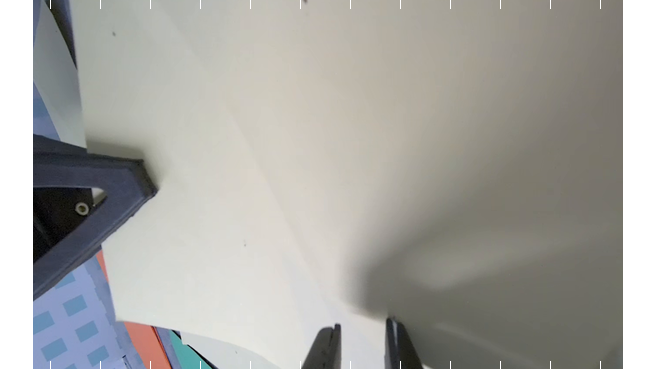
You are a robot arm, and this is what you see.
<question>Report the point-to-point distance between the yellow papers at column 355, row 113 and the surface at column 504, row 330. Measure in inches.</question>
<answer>About 2.6 inches</answer>
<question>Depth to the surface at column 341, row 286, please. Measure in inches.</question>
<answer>About 4.2 inches</answer>
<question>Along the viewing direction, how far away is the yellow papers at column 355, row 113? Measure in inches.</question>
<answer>About 3.0 inches</answer>
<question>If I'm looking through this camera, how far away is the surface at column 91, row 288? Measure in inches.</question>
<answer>About 26.6 inches</answer>
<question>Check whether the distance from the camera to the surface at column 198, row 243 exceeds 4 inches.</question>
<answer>Yes</answer>
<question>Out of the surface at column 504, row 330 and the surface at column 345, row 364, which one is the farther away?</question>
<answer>The surface at column 345, row 364</answer>
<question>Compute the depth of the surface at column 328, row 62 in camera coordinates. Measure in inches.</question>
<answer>About 3.0 inches</answer>
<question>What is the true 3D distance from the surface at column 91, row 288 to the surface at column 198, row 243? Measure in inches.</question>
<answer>About 27.6 inches</answer>
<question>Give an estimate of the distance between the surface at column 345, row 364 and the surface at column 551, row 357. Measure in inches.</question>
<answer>About 3.0 inches</answer>
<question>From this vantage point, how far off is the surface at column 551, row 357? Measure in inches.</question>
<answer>About 2.6 inches</answer>
